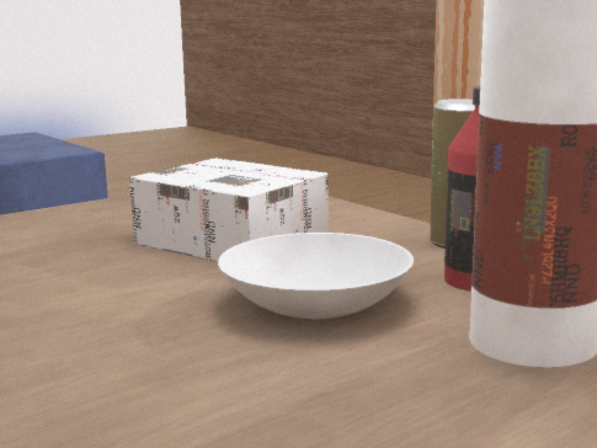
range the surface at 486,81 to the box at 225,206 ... 29.4 centimetres.
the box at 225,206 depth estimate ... 74.5 centimetres.
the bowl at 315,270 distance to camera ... 70.3 centimetres.
